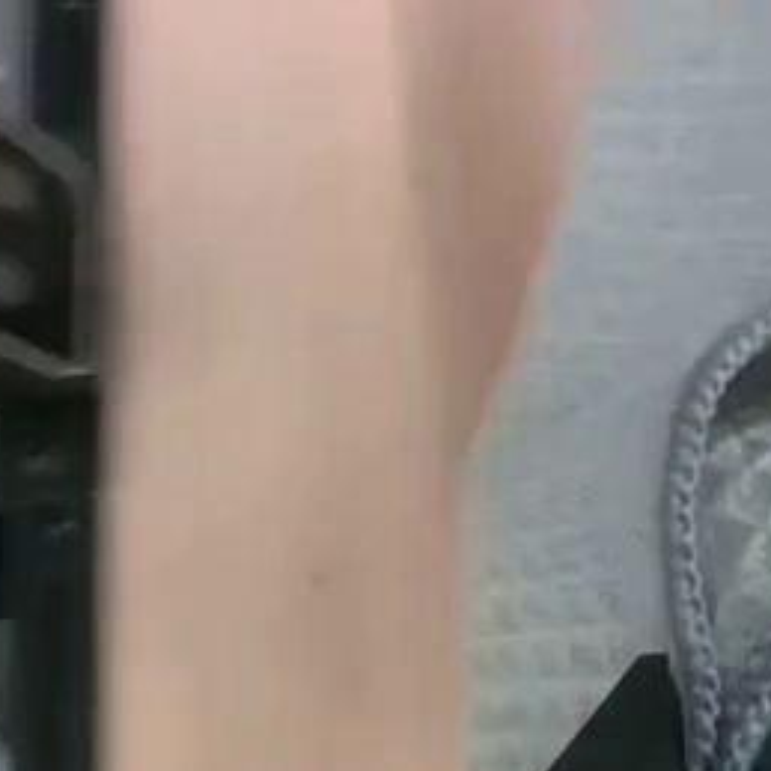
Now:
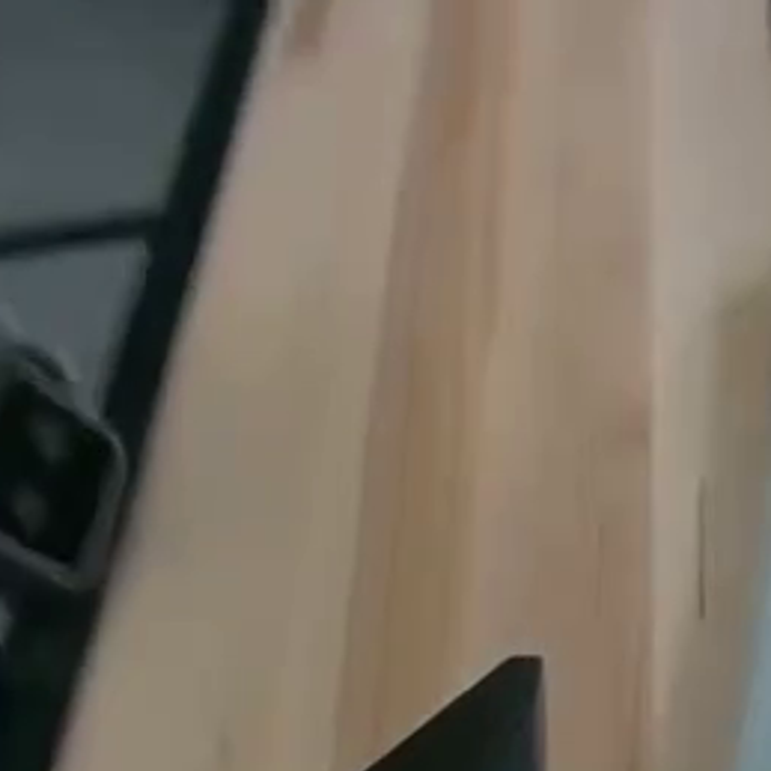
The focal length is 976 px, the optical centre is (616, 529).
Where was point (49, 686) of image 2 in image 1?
[63, 510]
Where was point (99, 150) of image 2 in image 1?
out of view
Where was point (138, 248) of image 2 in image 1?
out of view
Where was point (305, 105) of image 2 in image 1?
out of view
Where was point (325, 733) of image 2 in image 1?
[441, 542]
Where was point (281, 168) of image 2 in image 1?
out of view
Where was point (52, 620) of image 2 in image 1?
[42, 428]
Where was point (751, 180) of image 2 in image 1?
out of view
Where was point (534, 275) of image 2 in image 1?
out of view
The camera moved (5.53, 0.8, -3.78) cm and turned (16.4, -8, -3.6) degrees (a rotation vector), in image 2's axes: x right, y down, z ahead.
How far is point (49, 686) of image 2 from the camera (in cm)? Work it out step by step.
Match in image 1: (63, 510)
Lens distortion: small
With the camera's turn undone = (63, 510) rotated by (-16.4, 8, 3.6) degrees = (212, 758)
Shift in x = 212 − 49 = 163 px
Pixels from centre = 212 − 616 = -404 px
Depth = (focal length × move right − pixels from centre × move ahead) / shift = (976 × 5.53 − (-404) × (-3.78)) / 163 = (5397.28 − 1527.12) / 163 = 3870.16 / 163 = 23.7 cm
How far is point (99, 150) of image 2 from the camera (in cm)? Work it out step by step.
Match in image 1: out of view, so can't triangulate
Depth by eye ≈ 33.1 cm
